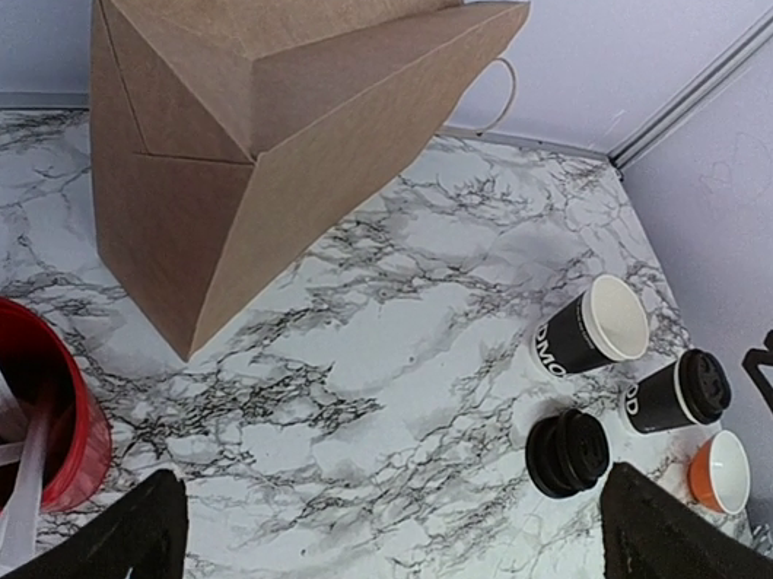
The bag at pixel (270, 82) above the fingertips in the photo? Yes.
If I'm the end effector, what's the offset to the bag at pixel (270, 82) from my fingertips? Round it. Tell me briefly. Approximately 5 cm left, 7 cm up and 15 cm forward.
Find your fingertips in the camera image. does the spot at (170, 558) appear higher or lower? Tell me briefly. The spot at (170, 558) is lower in the camera image.
